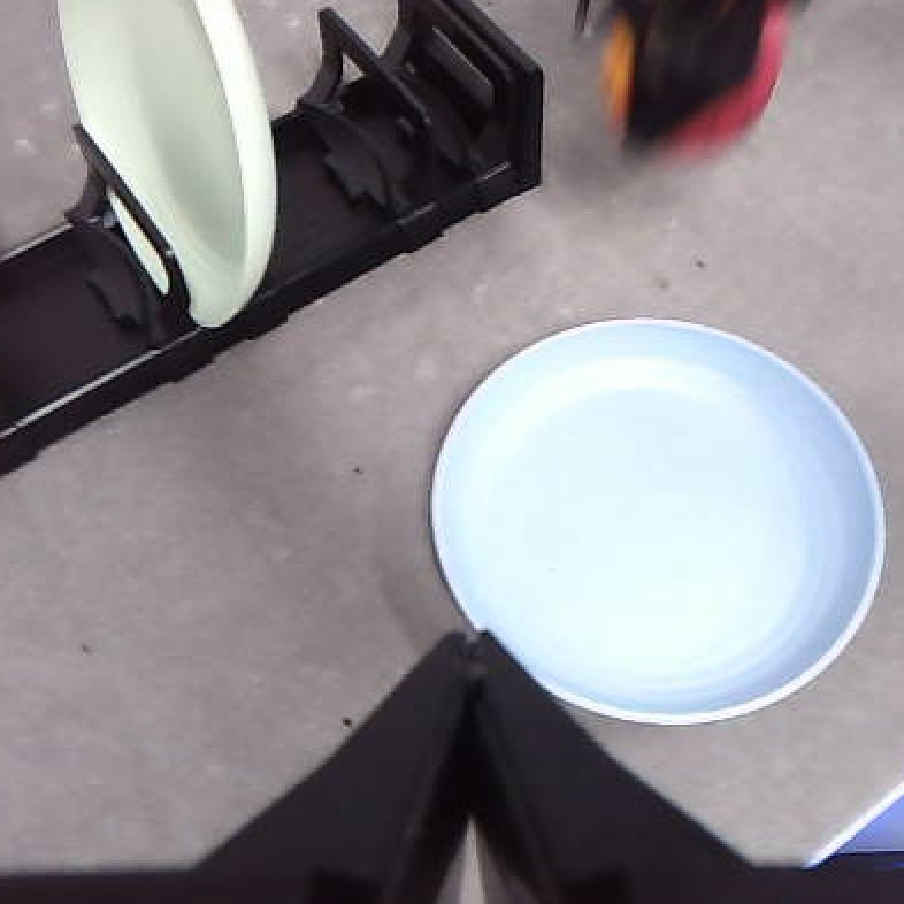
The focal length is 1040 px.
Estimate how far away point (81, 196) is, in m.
0.56
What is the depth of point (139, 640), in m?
0.47
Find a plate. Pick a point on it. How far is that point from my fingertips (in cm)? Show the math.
Where the fingertips would meet: pixel (476, 705), depth ~ 12.3 cm
Plate: pixel (659, 521), depth ~ 48.0 cm
Forward = object depth - fingertip depth = 48.0 - 12.3 = 35.7 cm
Right of the fingertips ~ 8.7 cm
Down from the fingertips ~ 0.1 cm
Total distance = sqrt(forward**2 + right**2 + down**2) = sqrt(35.7**2 + 8.7**2 + 0.1**2) = 36.7 cm
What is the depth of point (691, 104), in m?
0.47
